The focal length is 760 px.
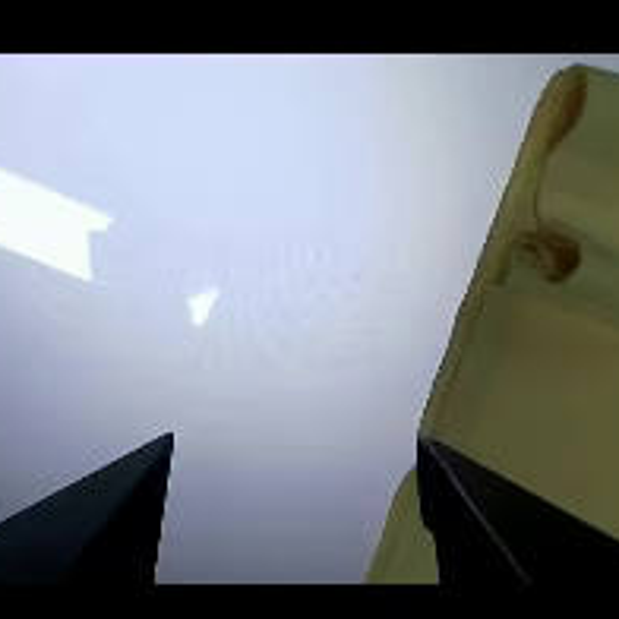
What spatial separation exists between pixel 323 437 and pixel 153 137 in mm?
147

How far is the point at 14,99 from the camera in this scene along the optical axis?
0.28 m

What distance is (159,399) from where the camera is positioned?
320 millimetres

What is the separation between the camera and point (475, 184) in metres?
0.33

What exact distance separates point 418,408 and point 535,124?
0.13 metres

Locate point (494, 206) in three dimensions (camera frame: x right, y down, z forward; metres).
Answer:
(0.079, -0.044, 0.329)

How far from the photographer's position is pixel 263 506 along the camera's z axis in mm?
339

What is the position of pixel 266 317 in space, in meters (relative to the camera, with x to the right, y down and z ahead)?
(-0.018, 0.003, 0.320)

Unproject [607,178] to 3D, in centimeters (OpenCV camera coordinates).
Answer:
(12.5, -5.5, 32.4)

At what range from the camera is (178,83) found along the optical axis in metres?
0.29

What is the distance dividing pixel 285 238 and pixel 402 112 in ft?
0.23

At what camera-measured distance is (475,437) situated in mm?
346

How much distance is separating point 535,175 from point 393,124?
0.214 feet

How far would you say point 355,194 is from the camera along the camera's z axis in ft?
1.04

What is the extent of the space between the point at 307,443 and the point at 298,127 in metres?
0.14

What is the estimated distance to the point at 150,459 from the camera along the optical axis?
14.2 cm

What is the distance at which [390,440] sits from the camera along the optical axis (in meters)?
0.34

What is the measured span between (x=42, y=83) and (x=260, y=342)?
0.13m
